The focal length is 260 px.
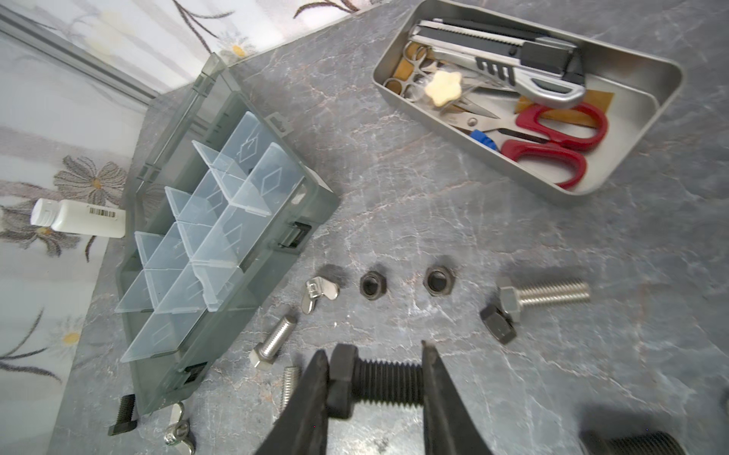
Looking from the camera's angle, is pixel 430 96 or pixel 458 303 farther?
pixel 430 96

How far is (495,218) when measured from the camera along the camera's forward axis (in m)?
0.195

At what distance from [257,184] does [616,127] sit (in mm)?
292

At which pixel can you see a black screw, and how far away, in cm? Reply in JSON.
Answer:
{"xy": [384, 382], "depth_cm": 9.5}

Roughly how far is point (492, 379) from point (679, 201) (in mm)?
152

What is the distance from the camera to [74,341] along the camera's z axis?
1.657 feet

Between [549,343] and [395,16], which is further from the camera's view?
[395,16]

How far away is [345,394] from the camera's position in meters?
0.089

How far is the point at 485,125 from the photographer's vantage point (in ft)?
0.679

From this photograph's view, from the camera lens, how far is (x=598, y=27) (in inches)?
7.47

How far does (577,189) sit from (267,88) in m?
0.383

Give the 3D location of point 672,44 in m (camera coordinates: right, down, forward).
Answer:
(0.195, -0.107, 0.167)

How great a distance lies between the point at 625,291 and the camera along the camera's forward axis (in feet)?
0.505

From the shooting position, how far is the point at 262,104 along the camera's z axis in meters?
0.365

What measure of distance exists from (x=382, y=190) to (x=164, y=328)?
0.293 m

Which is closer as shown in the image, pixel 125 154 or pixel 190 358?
pixel 190 358

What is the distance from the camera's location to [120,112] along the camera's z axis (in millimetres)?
554

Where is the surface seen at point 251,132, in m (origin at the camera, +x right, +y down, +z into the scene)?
(-0.139, -0.091, 0.289)
